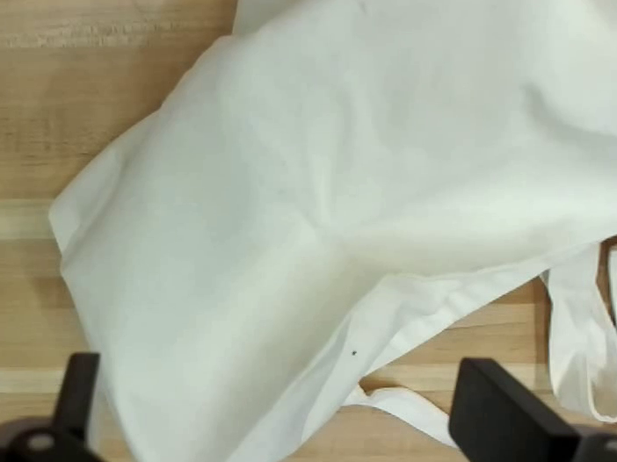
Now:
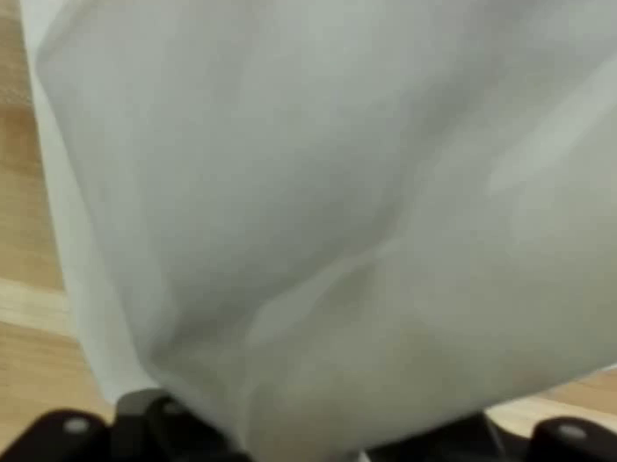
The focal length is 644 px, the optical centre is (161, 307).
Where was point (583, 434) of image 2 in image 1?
on the gripper
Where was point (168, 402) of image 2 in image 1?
on the gripper
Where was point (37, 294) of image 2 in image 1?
hidden
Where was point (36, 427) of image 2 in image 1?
on the gripper
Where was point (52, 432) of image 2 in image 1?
on the gripper
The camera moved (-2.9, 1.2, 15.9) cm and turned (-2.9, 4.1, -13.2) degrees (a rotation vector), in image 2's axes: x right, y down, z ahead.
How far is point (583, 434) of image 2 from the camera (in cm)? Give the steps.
Same point in image 1: it moves with the camera, so can't triangulate
Depth ≈ 11.7 cm
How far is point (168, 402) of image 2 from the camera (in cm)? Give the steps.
Same point in image 1: it moves with the camera, so can't triangulate
Depth ≈ 12.7 cm
